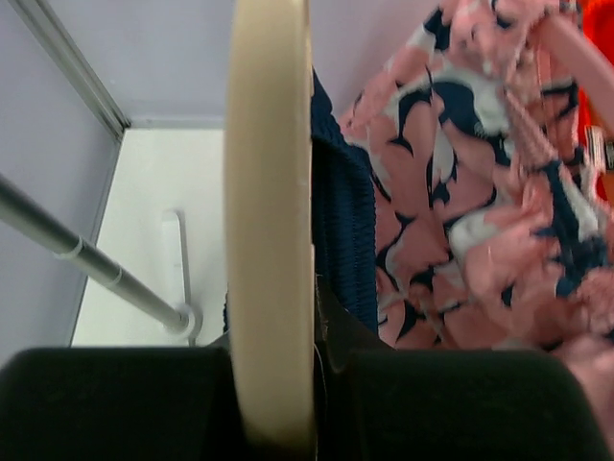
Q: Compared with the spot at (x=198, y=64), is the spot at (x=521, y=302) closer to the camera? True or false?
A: true
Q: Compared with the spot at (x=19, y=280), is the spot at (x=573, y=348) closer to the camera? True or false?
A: true
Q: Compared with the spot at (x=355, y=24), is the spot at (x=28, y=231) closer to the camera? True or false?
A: true
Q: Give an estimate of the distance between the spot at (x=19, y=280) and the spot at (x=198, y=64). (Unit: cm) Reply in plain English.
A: It comes to 40.7 cm.
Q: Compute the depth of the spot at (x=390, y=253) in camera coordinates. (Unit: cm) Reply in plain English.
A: The camera is 53.2 cm from the spot at (x=390, y=253).
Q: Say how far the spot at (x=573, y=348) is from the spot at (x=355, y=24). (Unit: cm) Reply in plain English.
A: About 47.9 cm, straight-line.
